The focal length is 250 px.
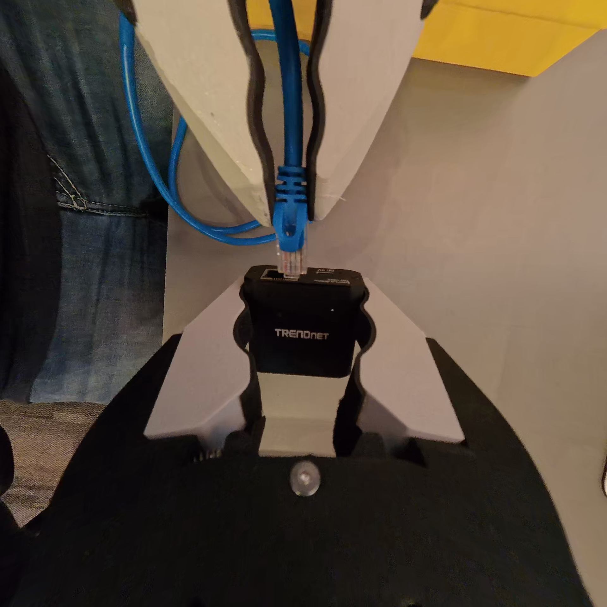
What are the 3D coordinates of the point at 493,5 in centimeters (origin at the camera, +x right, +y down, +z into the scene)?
(12.2, -19.2, 16.4)

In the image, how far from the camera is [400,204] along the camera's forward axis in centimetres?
23.3

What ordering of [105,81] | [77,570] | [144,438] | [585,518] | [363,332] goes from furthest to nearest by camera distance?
[585,518]
[105,81]
[363,332]
[144,438]
[77,570]

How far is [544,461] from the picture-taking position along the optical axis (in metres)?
0.26

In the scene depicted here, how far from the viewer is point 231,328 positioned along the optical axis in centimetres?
9.3

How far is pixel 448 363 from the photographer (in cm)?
8.1

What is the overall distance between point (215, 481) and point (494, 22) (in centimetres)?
30.0

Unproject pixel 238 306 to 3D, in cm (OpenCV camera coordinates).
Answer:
(-2.7, 0.1, 10.5)

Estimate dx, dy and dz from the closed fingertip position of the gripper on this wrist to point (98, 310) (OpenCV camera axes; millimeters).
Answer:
(-218, 22, 117)

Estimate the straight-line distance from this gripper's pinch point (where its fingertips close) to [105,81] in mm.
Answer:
281

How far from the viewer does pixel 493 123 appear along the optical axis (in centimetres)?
22.5

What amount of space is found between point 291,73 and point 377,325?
0.09 metres

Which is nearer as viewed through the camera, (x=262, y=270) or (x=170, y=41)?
(x=170, y=41)

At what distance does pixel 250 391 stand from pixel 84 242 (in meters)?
0.29

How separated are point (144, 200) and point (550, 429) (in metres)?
0.49

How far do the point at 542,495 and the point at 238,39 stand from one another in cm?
11.8

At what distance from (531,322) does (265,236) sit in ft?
0.87

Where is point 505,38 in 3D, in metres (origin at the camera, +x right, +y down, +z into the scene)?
(0.147, -0.194, 0.186)

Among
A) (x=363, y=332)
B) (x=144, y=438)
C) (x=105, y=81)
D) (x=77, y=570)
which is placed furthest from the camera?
(x=105, y=81)

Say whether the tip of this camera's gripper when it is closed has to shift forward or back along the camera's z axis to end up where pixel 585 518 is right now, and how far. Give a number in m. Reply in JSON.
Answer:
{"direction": "forward", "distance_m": 0.110}

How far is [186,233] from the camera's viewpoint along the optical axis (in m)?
0.24

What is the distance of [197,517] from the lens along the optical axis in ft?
0.15

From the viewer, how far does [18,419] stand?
3.258 feet

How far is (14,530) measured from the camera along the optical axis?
6.95 inches

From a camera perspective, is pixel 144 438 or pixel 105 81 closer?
pixel 144 438

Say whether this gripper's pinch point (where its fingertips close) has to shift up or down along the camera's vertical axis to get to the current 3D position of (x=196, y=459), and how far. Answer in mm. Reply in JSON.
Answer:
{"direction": "down", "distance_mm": 52}

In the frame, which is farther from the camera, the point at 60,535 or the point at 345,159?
the point at 345,159
